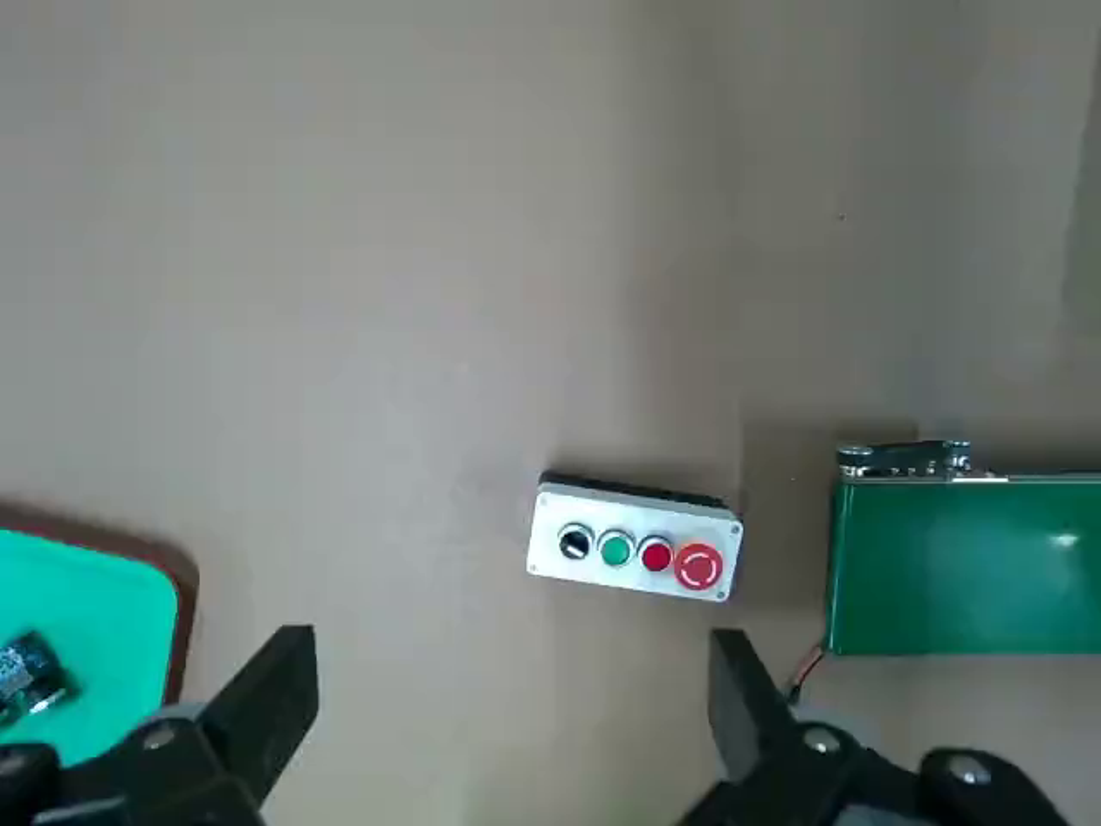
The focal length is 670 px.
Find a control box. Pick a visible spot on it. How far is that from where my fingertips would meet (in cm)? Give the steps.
Where the fingertips would meet: pixel (518, 639), depth ≈ 15.6 cm
Control box: pixel (651, 541), depth ≈ 53.7 cm
Ahead = object depth - fingertip depth = 53.7 - 15.6 = 38.1 cm
Right of the fingertips ≈ 8.7 cm
Down from the fingertips ≈ 4.5 cm
Total distance = √(ahead² + right² + down²) = √(38.1² + 8.7² + 4.5²) = 39.3 cm
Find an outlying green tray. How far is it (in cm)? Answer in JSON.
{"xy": [109, 594], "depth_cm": 61.9}
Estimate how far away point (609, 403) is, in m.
0.592
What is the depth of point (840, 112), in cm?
54.8
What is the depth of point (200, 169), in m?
0.558
